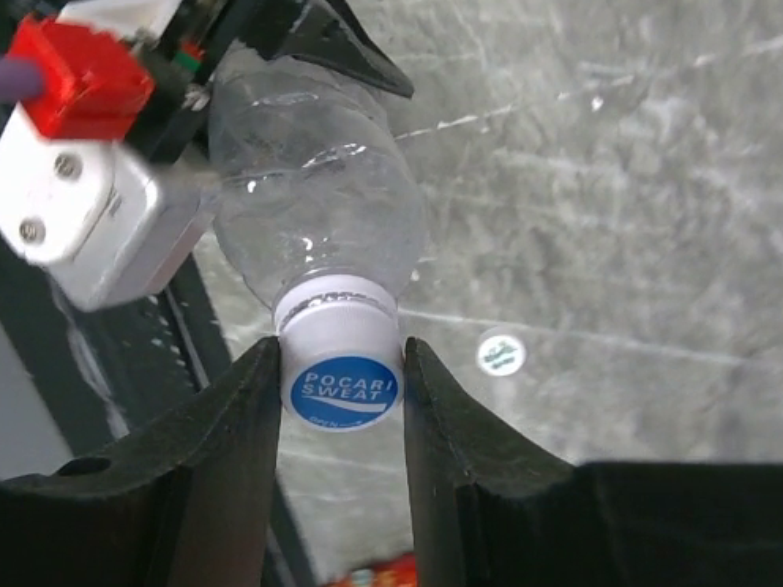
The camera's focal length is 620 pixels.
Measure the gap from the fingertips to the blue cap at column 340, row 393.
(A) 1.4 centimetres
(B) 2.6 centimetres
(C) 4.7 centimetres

A

